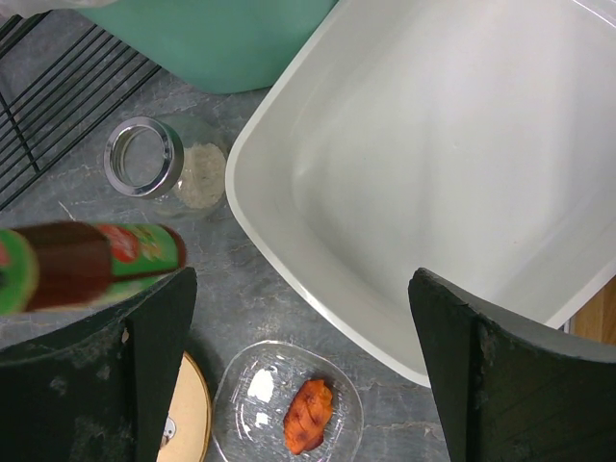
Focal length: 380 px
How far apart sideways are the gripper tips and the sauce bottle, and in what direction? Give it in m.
0.122 metres to the left, more or less.
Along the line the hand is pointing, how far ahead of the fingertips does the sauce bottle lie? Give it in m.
It's 0.030 metres.
